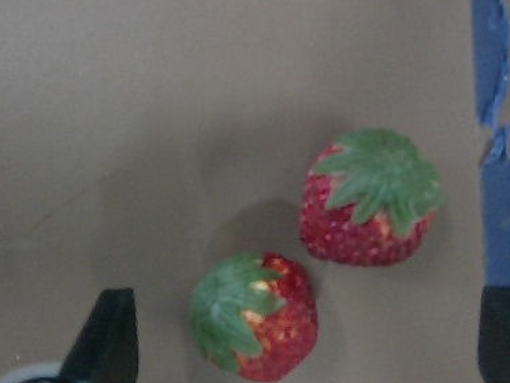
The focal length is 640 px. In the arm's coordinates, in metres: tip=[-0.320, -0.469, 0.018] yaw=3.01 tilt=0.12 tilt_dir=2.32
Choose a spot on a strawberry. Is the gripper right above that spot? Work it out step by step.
Strawberry: pixel (255, 309)
Where the gripper would land: (307, 312)
Error right in the picture ~ -0.013 m
Error up in the picture ~ 0.007 m
Picture right, in the arm's axes = (cos(yaw), sin(yaw)) = (cos(3.01), sin(3.01)) = (-0.991, 0.131)
Picture up, in the arm's axes = (-sin(yaw), cos(yaw)) = (-0.131, -0.991)
Move = error right * picture right + error up * picture up = -0.013 * (-0.991, 0.131) + 0.007 * (-0.131, -0.991) = (0.012, -0.009) m
Goal = tip + move = (-0.320, -0.469) + (0.012, -0.009) = (-0.308, -0.478) m
Distance to move = sqrt(0.012**2 + (-0.009)**2) = 0.015 m
Lined up (within 0.02 m)? 0.015 < 0.02, so yes
